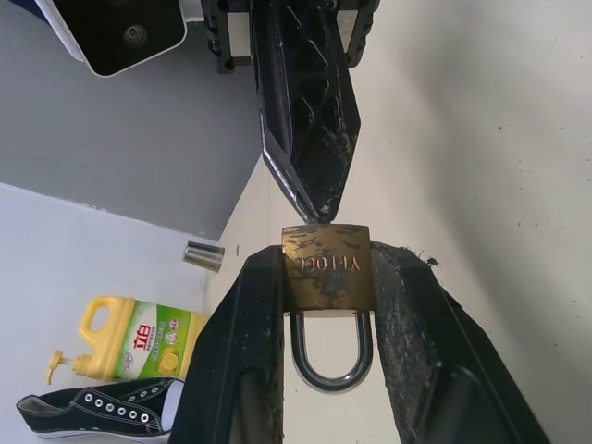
The brass padlock at (329, 267) lies at roughly 91 mm from the camera.
The depth of the spot at pixel (269, 292) is 72 mm.
The actual distance between the spot at pixel (246, 326) and the brass padlock at (329, 267) is close to 33 mm.
The spot at pixel (246, 326) lies at roughly 65 mm from the camera.
Of the spot at pixel (326, 43) and the spot at pixel (543, 214), the one with the larger depth is the spot at pixel (543, 214).
The spot at pixel (543, 214) lies at a distance from the spot at pixel (288, 50) of about 112 mm.
The vector from the spot at pixel (112, 390) to the spot at pixel (326, 43) has a length of 489 mm.
The spot at pixel (294, 262) is at a depth of 94 mm.
